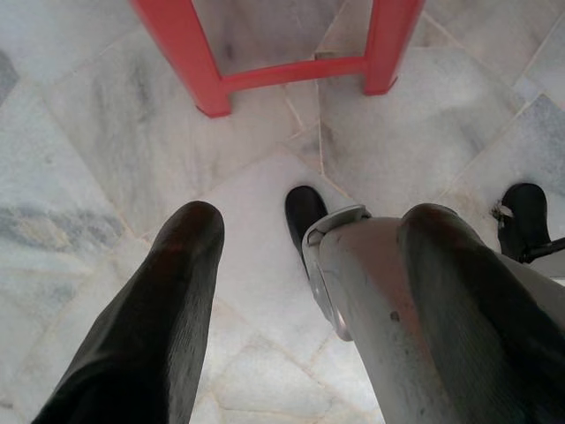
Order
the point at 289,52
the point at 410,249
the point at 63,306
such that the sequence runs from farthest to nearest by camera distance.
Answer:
the point at 63,306 > the point at 289,52 > the point at 410,249

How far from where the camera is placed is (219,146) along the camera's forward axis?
2.052ft

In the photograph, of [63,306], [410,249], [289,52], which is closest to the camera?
[410,249]

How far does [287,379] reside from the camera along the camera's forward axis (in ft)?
2.126

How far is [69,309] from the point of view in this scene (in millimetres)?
666

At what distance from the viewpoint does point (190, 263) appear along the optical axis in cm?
7.3

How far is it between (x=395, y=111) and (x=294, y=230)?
27.0 centimetres

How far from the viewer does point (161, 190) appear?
637mm

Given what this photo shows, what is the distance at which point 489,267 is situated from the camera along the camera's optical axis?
2.80 inches

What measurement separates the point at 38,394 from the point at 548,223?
3.254 feet

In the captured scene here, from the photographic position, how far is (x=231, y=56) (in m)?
0.613

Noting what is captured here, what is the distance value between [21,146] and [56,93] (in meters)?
0.119

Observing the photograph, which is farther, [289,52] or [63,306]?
[63,306]

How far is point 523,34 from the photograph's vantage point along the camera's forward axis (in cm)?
59.5

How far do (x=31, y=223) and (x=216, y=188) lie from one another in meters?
0.359

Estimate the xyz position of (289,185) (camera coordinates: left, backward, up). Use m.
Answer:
(-0.007, -0.625, 0.049)

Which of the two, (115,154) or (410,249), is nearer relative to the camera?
(410,249)

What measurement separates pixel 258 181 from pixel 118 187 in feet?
0.836

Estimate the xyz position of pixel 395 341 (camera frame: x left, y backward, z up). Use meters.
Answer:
(-0.038, -0.122, -0.044)

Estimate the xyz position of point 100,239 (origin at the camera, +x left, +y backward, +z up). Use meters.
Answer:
(0.340, -0.651, -0.049)

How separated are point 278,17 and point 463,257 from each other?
0.634 m

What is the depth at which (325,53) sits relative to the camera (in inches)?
23.87
